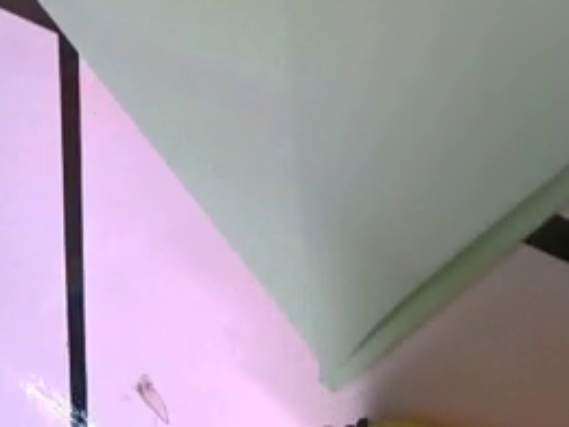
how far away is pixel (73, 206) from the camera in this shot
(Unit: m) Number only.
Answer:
0.120
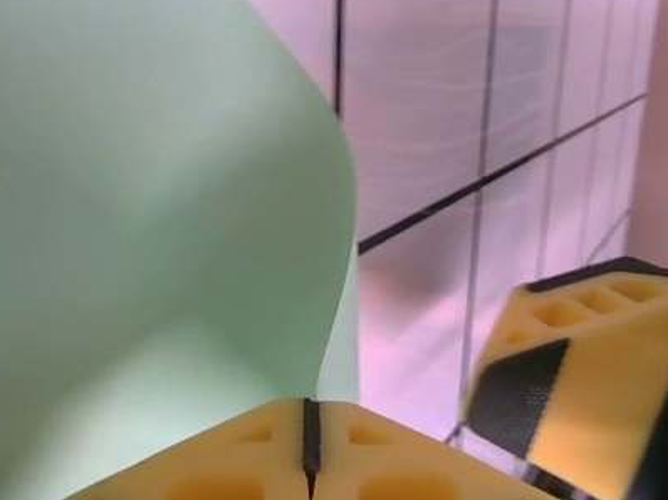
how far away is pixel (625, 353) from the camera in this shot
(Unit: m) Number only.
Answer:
0.153
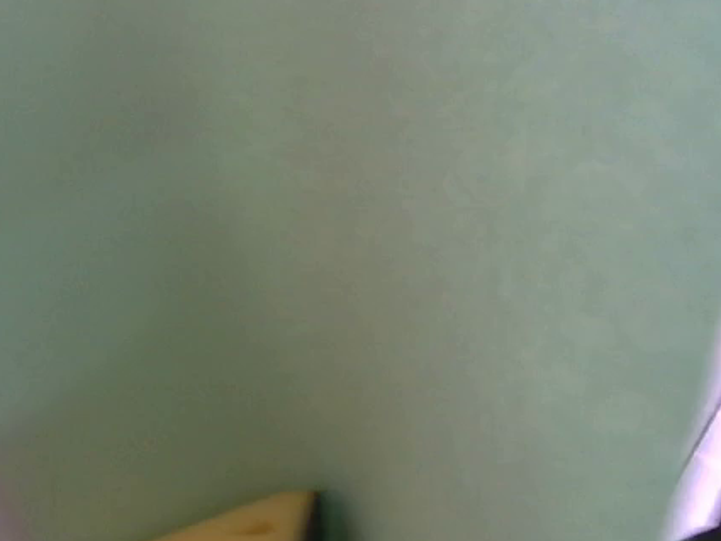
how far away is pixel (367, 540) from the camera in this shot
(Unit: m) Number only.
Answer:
0.090
